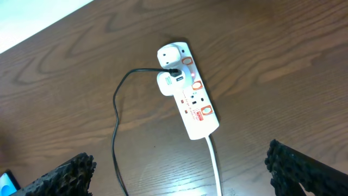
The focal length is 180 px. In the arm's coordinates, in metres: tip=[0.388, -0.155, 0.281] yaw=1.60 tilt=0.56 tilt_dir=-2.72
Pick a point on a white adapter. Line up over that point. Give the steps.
White adapter: at (169, 82)
Where the gripper would land: (204, 126)
Error right in the image ≈ -0.063 m
Error up in the image ≈ 0.084 m
Image right, in the arm's axes = (cos(yaw), sin(yaw)) = (cos(1.60), sin(1.60)) = (-0.029, 1.000)
Image up, in the arm's axes = (-sin(yaw), cos(yaw)) = (-1.000, -0.029)
Move = error right × image right + error up × image up = -0.063 × (-0.029, 1.000) + 0.084 × (-1.000, -0.029) = (-0.082, -0.065) m
Goal = tip + move = (0.388, -0.155) + (-0.082, -0.065) = (0.306, -0.220) m
Length of the move = √((-0.082)² + (-0.065)²) = 0.105 m
Lined up before the move (within 0.02 m)? 0.105 ≥ 0.02, so no
